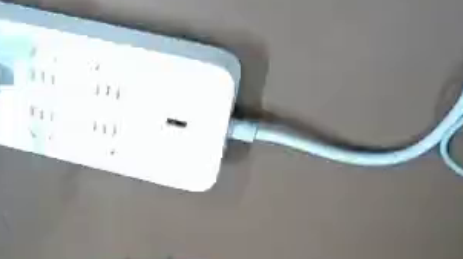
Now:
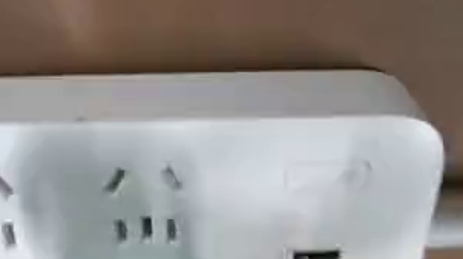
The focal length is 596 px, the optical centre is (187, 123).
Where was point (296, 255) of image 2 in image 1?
[167, 120]
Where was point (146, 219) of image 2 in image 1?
[108, 86]
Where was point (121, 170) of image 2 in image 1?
[101, 62]
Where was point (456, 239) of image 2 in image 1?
[246, 137]
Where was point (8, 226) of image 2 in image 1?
[53, 76]
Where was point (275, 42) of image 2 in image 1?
[183, 27]
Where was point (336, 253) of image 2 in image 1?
[184, 124]
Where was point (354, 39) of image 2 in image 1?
[218, 34]
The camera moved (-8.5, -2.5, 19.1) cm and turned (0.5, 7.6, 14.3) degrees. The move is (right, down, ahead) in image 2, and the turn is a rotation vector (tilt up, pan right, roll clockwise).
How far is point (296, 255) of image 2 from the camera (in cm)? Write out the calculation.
Same point in image 1: (167, 120)
Lens distortion: small
With the camera's turn undone = (167, 120) rotated by (-0.5, -7.6, -14.3) degrees = (88, 140)
Shift in x = 88 - 296 = -208 px
Pixels from centre = 88 - 187 = -99 px
Depth = (focal length · move right - pixels from centre · move ahead) / shift = (596 · (-8.5) - (-99) · 19.1) / (-208) = (-5066 - (-1890.9)) / (-208) = -3175.1 / (-208) = 15.3 cm
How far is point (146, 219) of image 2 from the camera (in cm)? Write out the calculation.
Same point in image 1: (108, 86)
Lens distortion: small
With the camera's turn undone = (108, 86) rotated by (-0.5, -7.6, -14.3) degrees = (20, 121)
Shift in x = 20 - 146 = -126 px
Pixels from centre = 20 - 187 = -167 px
Depth = (focal length · move right - pixels from centre · move ahead) / shift = (596 · (-8.5) - (-167) · 19.1) / (-126) = (-5066 - (-3189.7)) / (-126) = -1876.3 / (-126) = 14.9 cm
